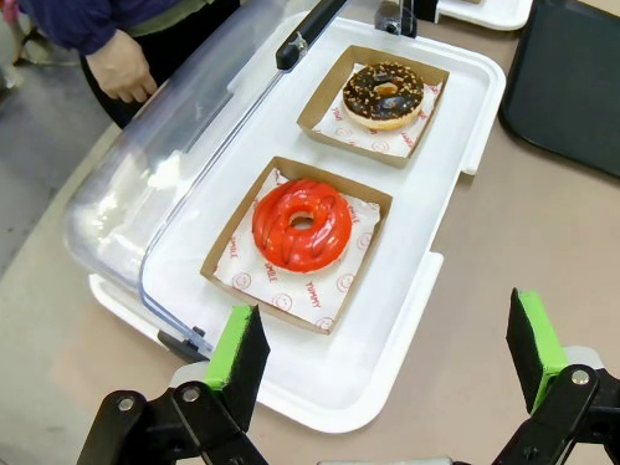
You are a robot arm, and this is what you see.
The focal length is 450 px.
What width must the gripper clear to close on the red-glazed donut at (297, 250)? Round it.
9 cm.
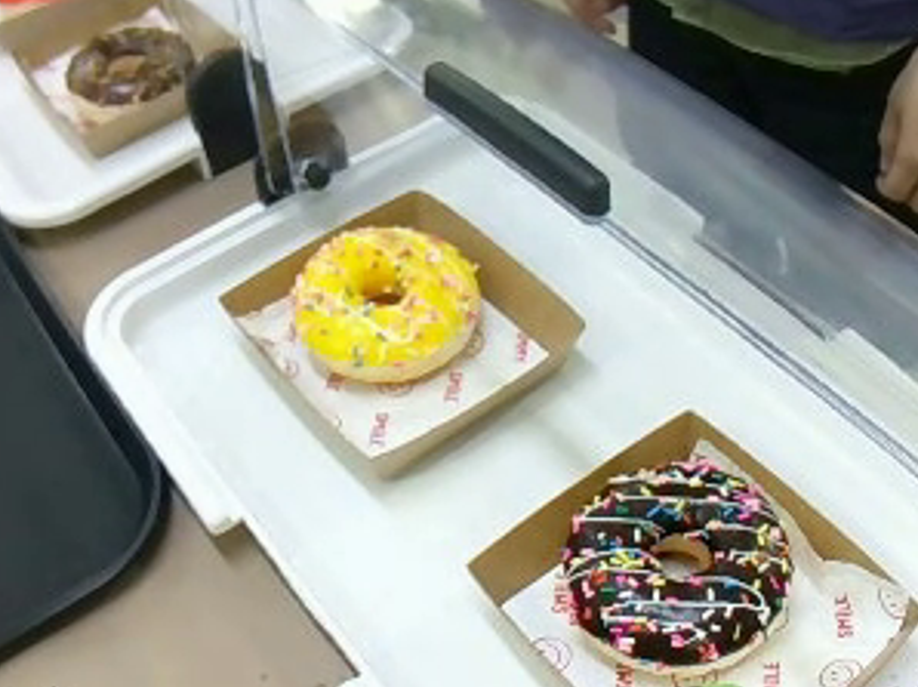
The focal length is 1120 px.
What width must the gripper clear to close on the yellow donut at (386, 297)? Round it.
9 cm.
